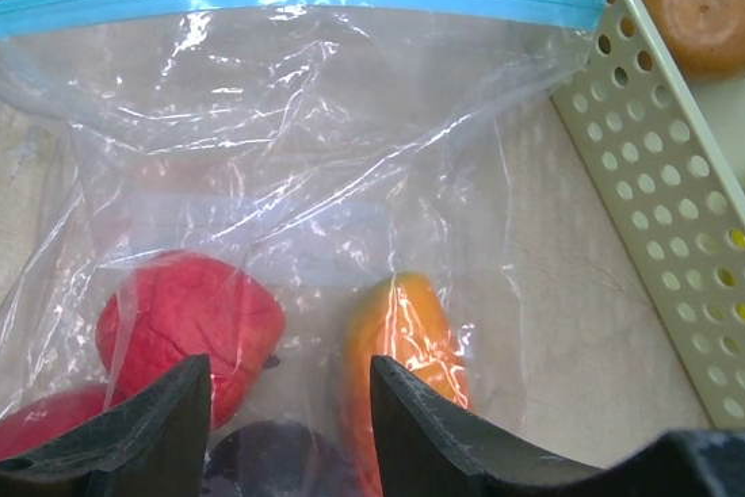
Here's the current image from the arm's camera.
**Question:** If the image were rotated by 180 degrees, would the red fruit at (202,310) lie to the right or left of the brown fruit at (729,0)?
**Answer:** right

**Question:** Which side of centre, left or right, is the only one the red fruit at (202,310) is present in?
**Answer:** left

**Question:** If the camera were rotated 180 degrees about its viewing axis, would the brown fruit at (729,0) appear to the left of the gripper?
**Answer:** yes

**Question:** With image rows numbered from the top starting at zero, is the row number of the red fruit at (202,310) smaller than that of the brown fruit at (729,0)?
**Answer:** no

